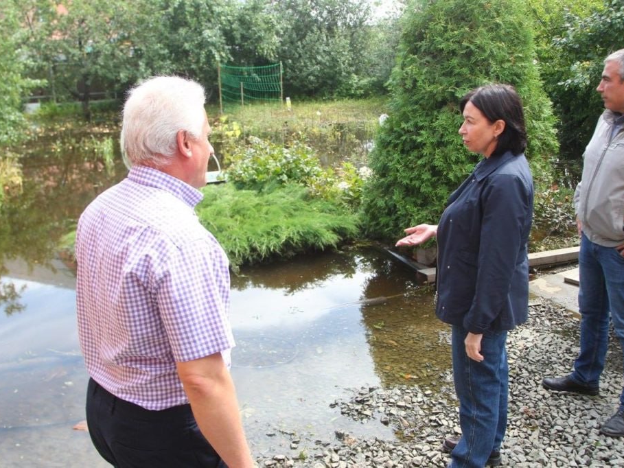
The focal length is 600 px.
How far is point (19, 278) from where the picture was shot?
6286mm

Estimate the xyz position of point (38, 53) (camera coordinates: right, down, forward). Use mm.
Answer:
(-8937, -5917, 19531)

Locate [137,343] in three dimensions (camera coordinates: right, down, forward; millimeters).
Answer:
(-479, 300, 1637)

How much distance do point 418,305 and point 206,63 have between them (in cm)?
1781

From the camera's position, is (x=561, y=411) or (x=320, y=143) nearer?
(x=561, y=411)

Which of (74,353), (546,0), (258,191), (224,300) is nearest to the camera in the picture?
(224,300)

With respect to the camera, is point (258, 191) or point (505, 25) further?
point (258, 191)

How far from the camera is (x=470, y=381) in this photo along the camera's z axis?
2688mm

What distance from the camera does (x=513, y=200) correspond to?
7.87 feet

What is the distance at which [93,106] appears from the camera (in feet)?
71.3

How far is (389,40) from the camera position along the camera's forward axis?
80.3ft

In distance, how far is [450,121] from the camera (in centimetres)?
556

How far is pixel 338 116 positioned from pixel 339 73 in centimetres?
639

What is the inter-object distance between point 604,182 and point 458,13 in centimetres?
298

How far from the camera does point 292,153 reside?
318 inches

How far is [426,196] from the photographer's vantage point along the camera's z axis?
5.77 meters

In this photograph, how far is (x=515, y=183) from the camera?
2412 mm

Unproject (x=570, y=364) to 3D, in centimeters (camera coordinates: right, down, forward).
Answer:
(177, 89, 407)

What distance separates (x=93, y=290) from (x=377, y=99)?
71.9ft

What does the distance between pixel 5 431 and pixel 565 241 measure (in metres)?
5.58

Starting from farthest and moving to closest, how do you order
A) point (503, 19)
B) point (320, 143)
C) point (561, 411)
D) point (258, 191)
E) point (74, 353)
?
point (320, 143), point (258, 191), point (503, 19), point (74, 353), point (561, 411)

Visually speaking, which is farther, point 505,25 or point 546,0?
point 546,0

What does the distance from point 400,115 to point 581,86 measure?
3282 millimetres
